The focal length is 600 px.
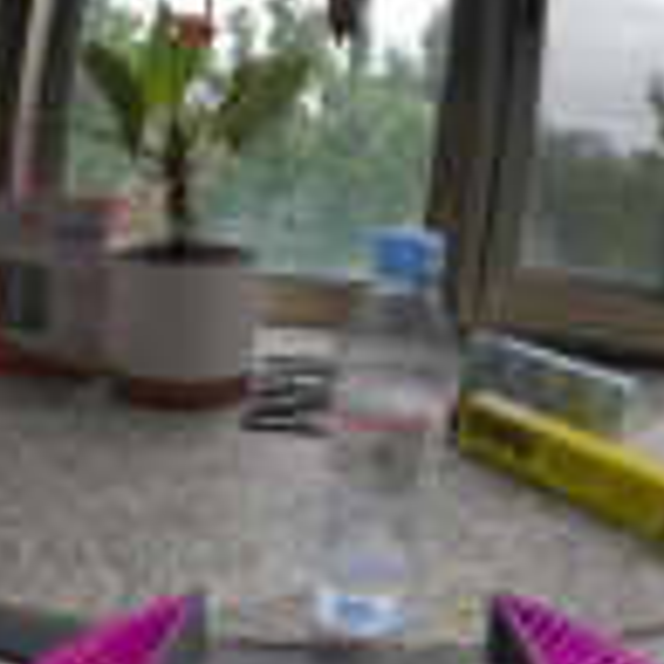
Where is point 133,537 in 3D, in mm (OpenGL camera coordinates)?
(-135, -136, -372)

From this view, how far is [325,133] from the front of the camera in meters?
0.944

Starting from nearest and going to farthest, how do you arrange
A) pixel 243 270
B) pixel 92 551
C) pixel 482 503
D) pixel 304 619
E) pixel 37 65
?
pixel 304 619, pixel 92 551, pixel 482 503, pixel 243 270, pixel 37 65

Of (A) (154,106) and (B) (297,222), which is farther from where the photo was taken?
(B) (297,222)

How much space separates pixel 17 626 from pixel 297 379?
486mm

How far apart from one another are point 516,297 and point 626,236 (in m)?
0.274

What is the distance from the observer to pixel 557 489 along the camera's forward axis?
0.482m

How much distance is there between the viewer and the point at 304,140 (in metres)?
0.946

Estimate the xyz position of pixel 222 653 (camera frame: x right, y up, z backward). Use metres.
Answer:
(-0.059, -0.168, -0.279)

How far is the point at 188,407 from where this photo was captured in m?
0.599

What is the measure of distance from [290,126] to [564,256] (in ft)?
1.681

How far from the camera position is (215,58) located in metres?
0.898

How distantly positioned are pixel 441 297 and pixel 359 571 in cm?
75.3

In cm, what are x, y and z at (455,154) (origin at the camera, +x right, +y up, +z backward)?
(20.0, 29.5, -94.1)

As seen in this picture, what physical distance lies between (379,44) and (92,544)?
2.832 ft

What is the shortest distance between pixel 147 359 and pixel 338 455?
35.6 centimetres

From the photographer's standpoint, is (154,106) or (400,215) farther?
(400,215)

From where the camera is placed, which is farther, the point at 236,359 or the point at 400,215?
the point at 400,215

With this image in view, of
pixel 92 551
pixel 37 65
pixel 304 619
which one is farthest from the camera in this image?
pixel 37 65

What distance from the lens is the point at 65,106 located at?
888mm

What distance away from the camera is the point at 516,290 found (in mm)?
911

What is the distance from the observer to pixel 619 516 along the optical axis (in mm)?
439

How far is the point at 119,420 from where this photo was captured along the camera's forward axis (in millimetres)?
556
